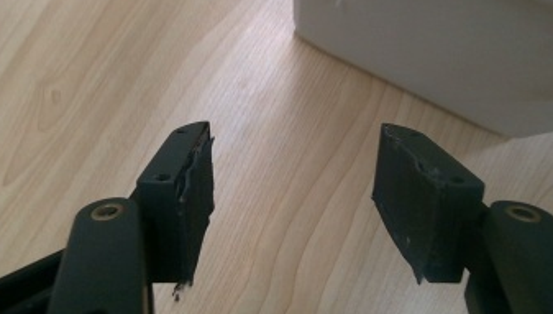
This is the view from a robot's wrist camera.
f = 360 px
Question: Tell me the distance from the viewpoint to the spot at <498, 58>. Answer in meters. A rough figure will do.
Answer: 0.14 m

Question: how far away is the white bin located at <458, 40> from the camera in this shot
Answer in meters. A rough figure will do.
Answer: 0.14 m

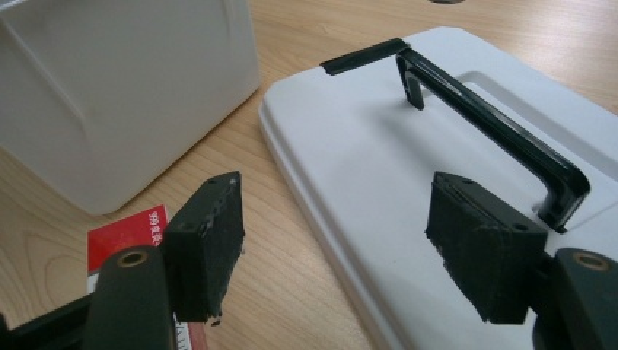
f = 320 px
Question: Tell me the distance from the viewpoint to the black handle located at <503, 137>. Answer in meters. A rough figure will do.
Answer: 0.13 m

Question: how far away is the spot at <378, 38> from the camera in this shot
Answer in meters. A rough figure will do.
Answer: 0.30 m

